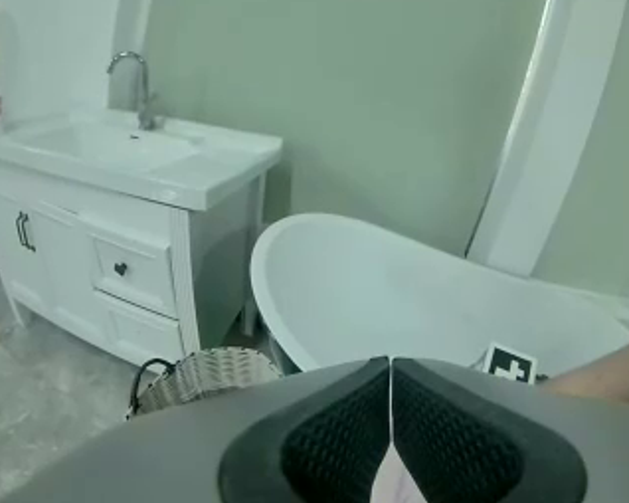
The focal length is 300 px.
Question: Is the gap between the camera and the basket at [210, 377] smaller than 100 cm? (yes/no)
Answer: Yes

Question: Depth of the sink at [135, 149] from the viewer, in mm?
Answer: 995 mm from the camera.

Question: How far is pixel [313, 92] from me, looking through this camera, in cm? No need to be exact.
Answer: The depth is 104 cm.

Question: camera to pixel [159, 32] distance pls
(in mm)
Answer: 1058 mm.

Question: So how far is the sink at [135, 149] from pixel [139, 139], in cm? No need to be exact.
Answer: Roughly 4 cm in a straight line.

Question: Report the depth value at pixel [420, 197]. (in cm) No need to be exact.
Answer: 113 cm from the camera.

